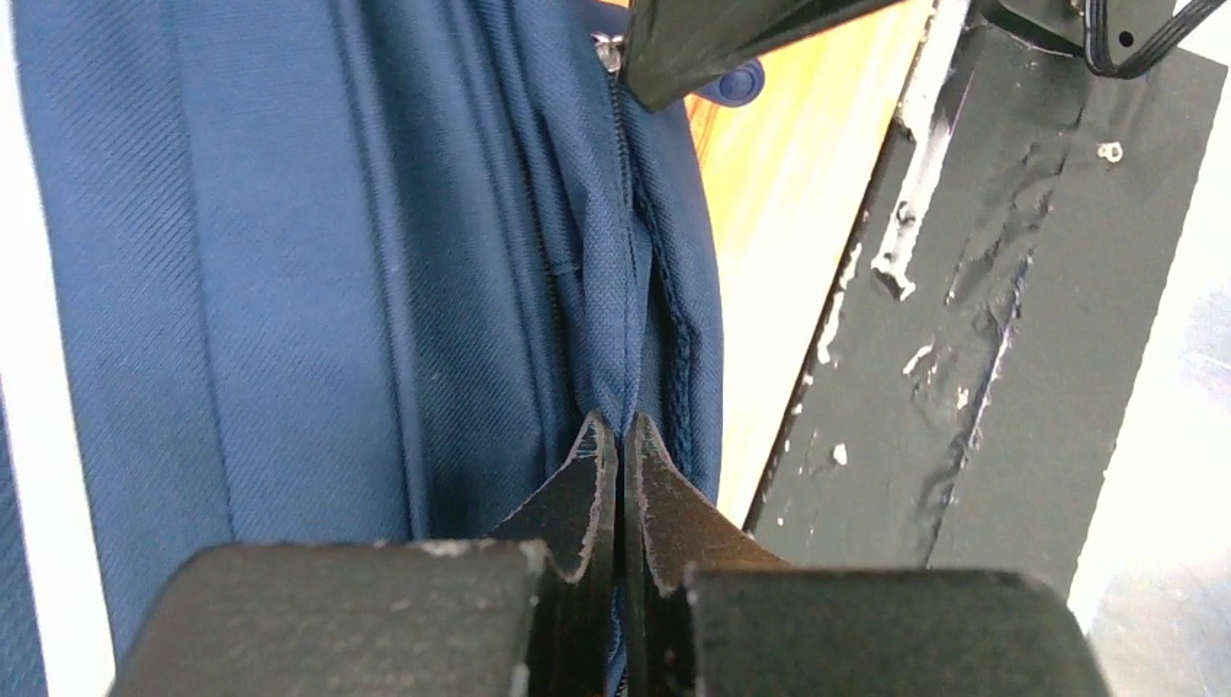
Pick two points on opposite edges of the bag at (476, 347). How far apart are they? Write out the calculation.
Physical span ≈ 13.4 cm
Opposite edges: (63, 347), (720, 347)
Span in pixels = 720 − 63 = 657 px
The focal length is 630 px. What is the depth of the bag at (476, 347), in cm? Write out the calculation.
Depth = focal length × physical span / span in pixels = 630 × 13.4 / 657 = 12.8 cm
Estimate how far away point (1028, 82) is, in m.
0.23
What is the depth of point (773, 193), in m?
0.21
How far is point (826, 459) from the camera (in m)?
0.21
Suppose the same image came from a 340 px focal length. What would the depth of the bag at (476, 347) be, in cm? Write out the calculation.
Depth = focal length × physical span / span in pixels = 340 × 13.4 / 657 = 6.9 cm
